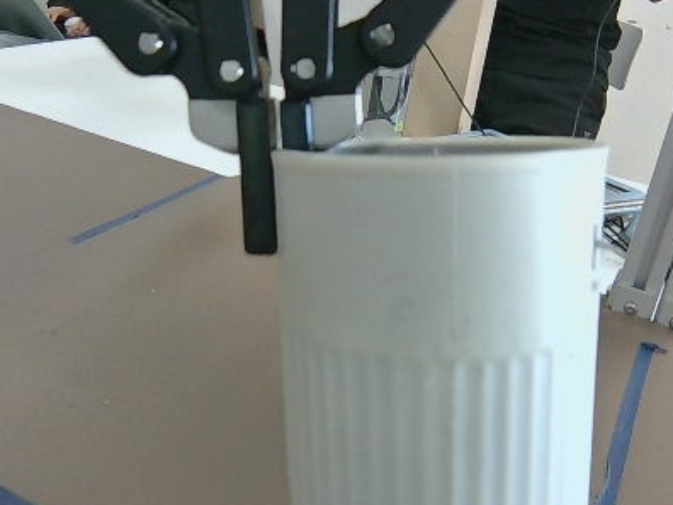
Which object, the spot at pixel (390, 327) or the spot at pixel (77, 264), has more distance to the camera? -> the spot at pixel (77, 264)
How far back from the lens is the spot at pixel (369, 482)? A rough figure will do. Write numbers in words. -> seven inches
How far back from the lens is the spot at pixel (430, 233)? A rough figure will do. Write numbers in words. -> six inches
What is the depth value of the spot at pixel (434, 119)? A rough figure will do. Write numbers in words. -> fifty inches
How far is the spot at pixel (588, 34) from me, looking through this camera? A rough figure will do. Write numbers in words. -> fifty-nine inches
